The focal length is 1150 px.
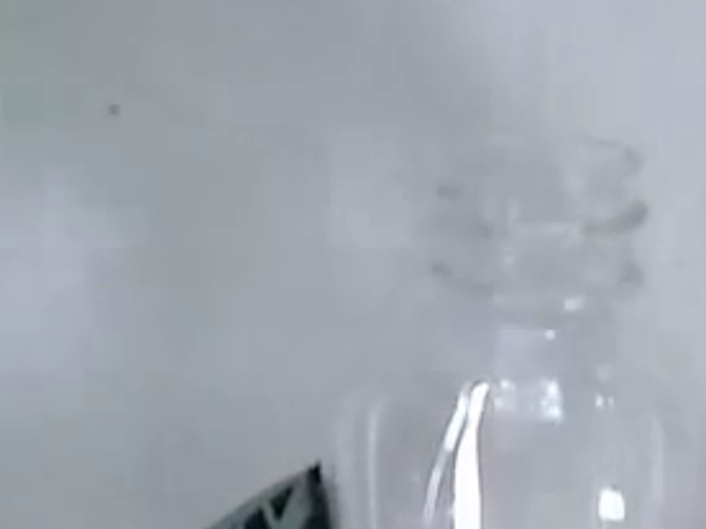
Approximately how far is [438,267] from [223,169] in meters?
0.029

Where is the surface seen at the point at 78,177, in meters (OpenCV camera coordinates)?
(-0.034, -0.011, 0.149)

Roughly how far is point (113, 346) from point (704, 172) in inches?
3.15

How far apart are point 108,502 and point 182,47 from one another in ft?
0.216

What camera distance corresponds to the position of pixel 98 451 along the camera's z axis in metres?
0.163

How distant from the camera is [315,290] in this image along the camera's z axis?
0.151m

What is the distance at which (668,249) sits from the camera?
0.475 feet

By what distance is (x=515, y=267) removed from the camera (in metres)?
0.143

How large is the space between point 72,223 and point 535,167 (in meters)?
0.059

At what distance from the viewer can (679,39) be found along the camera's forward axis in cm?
13.6

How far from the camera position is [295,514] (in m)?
0.122

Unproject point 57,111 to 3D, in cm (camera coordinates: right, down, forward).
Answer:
(-3.6, -1.8, 14.6)

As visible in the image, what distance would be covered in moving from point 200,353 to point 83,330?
16 mm

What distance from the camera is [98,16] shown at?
0.141m

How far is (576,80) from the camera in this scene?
0.139 m

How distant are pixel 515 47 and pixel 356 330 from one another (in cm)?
4.2

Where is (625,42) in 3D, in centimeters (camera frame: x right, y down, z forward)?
(3.2, -2.6, 13.7)

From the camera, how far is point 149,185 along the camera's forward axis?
0.486 feet
